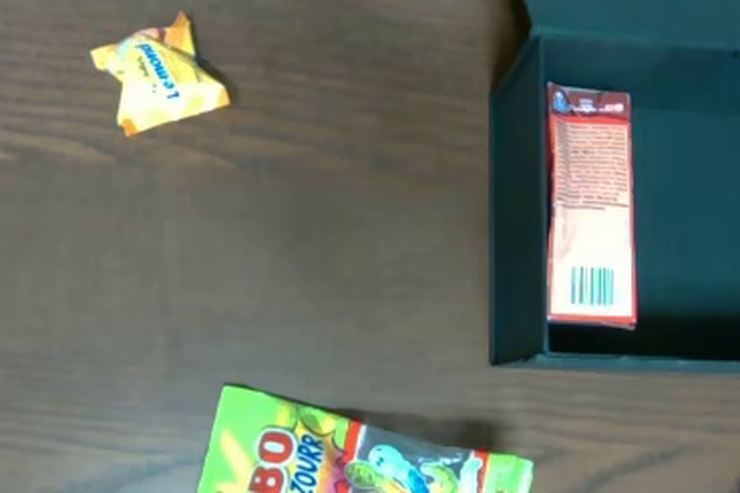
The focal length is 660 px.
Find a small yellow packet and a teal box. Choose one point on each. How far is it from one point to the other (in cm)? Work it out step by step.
Small yellow packet: at (173, 91), depth ≈ 38.0 cm
Teal box: at (720, 39), depth ≈ 37.1 cm
Gap in the image plane ≈ 31.6 cm
Depth gap = 38.0 − 37.1 = 0.9 cm
Straight-line distance = √(gap in the image plane² + depth gap²) = √(31.6² + 0.9²) = 31.6 cm
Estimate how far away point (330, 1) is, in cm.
43.4
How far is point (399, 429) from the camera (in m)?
0.41
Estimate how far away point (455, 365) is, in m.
0.41
